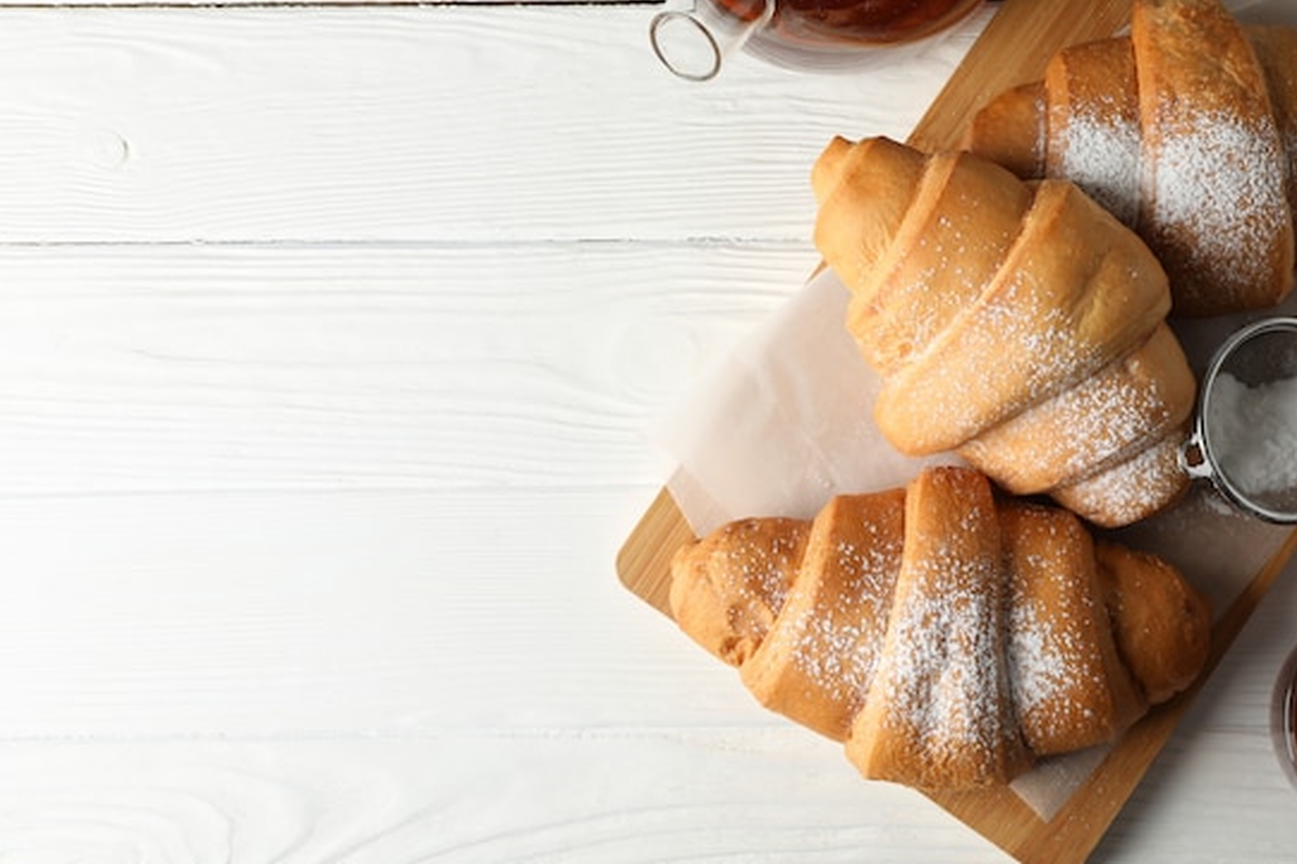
Q1. How far from the camera would you say the pile of powdered sugar seen at x=1279, y=429 is?
A1. about 591 mm

Q2. How far from the camera would you say the croissant seen at x=944, y=625 is?
A2. about 560 mm

Q3. How far from the camera would you say the surface at x=467, y=645 is?
A3. about 644 mm

Q4. How far from the camera would you say the surface at x=163, y=89 is?
A4. about 653 mm

Q5. How far from the camera would you say the surface at x=142, y=716 is?
A5. about 652 mm

Q6. How far from the camera would you say the surface at x=798, y=551 is?
A6. about 581 mm

